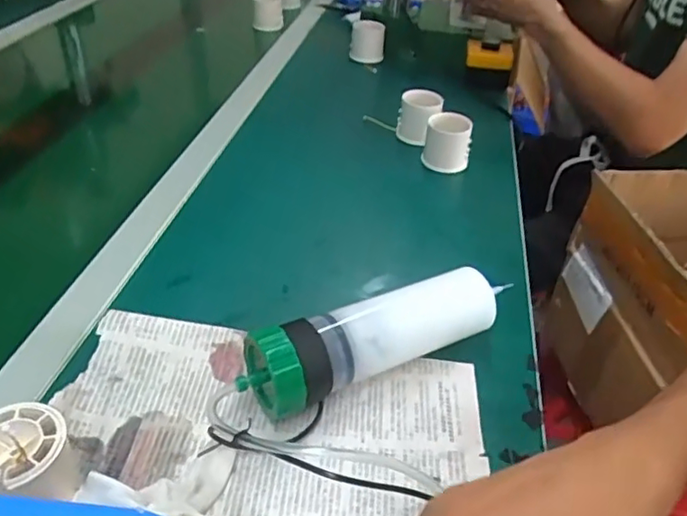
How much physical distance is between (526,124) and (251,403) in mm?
2165

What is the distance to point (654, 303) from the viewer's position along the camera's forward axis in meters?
0.605

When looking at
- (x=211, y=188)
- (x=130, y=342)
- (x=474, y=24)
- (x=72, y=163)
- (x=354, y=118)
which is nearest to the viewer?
(x=130, y=342)

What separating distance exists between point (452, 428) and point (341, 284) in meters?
0.170

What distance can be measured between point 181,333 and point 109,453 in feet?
0.319

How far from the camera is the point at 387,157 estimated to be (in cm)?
72.9

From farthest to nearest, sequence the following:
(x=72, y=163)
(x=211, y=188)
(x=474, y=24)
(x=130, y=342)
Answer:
(x=72, y=163), (x=474, y=24), (x=211, y=188), (x=130, y=342)

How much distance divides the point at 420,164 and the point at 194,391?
0.400 metres

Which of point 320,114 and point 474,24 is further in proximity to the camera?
point 474,24

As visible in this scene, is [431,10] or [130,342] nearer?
[130,342]

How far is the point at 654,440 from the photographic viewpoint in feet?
0.841

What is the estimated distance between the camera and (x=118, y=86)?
1355mm

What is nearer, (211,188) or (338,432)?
(338,432)

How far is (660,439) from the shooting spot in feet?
0.837

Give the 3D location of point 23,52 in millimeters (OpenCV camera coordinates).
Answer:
(-648, -417, 1202)

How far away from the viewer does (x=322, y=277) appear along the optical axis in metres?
0.528

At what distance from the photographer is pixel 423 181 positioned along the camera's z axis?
70.0cm

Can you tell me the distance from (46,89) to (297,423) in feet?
3.802

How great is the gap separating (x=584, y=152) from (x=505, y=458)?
0.788m

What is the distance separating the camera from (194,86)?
1.622 m

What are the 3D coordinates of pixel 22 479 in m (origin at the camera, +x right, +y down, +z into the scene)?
(-0.168, 0.116, 0.315)

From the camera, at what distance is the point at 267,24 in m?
1.050

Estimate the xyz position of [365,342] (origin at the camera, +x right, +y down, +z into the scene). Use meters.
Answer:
(0.015, 0.058, 0.405)
